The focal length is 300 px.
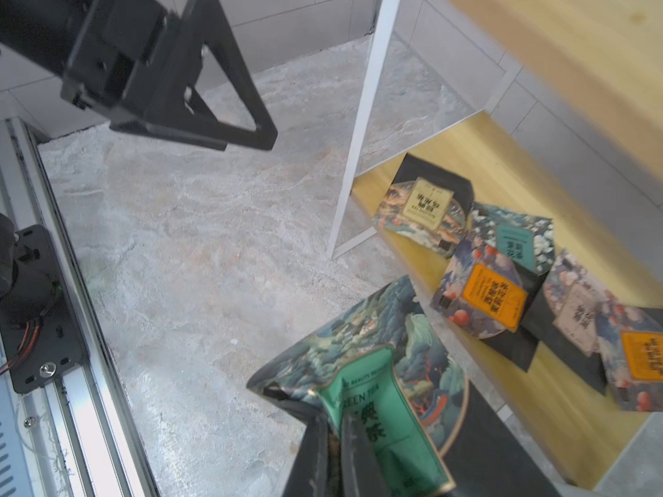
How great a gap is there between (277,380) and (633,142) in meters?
0.146

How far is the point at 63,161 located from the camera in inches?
18.63

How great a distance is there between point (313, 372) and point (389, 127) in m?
0.541

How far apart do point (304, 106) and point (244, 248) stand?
0.958 feet

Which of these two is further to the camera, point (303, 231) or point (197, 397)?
point (303, 231)

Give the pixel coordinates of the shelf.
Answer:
(477, 147)

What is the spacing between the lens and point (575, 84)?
11.0 centimetres

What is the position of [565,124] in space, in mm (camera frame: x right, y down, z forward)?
(390, -192, 502)

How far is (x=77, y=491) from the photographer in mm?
299

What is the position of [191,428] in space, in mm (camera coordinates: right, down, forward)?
(-159, 190, 333)

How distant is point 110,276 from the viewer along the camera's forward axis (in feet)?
1.318

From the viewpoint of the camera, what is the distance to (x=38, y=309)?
0.347 meters

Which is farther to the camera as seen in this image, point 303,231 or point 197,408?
point 303,231

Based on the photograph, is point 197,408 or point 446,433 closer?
point 446,433

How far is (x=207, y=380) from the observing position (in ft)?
1.167

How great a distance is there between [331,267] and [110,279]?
298 mm

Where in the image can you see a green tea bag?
(380,383)

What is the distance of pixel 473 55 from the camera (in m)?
0.582

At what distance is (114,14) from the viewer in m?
0.131
